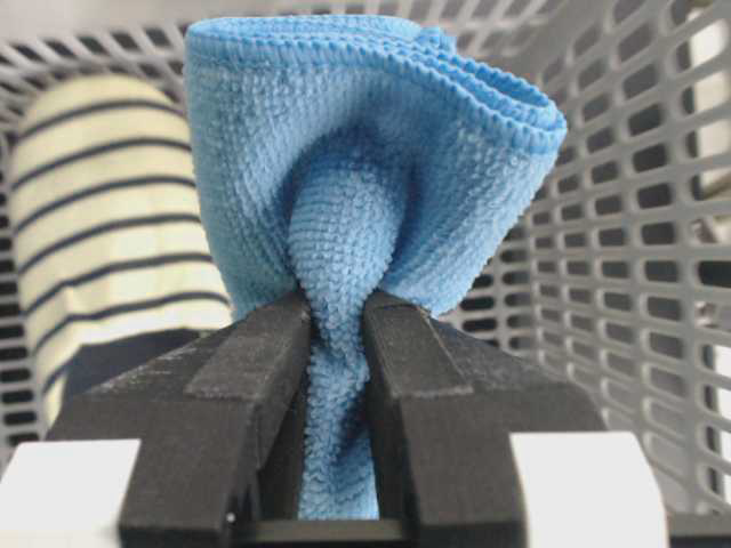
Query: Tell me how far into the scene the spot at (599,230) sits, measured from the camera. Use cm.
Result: 39.8 cm
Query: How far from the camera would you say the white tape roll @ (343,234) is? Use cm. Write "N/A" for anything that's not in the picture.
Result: N/A
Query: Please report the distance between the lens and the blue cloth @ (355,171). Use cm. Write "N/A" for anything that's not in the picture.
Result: 14.4 cm
